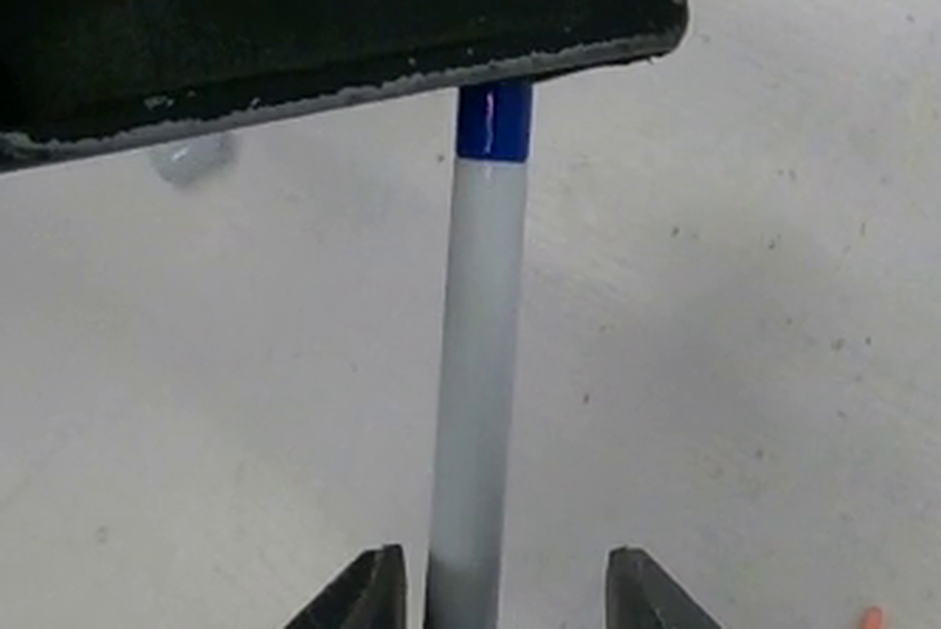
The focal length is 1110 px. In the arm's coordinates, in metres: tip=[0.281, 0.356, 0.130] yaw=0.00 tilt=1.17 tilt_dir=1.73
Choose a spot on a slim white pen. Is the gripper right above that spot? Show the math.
Slim white pen: pixel (483, 382)
Spot straight below the gripper: (502, 531)
Offset right in the image ~ 0.007 m
Offset up in the image ~ 0.014 m
Image right, in the arm's axes = (cos(yaw), sin(yaw)) = (cos(0.00), sin(0.00)) = (1.000, 0.000)
Image up, in the arm's axes = (-sin(yaw), cos(yaw)) = (0.000, 1.000)
Move = offset right * image right + offset up * image up = 0.007 * (1.000, 0.000) + 0.014 * (0.000, 1.000) = (0.007, 0.014) m
New position = tip + move = (0.281, 0.356) + (0.007, 0.014) = (0.288, 0.370) m
Distance to move = sqrt(0.007**2 + 0.014**2) = 0.016 m
Lined up (within 0.02 m)? 0.016 < 0.02, so yes
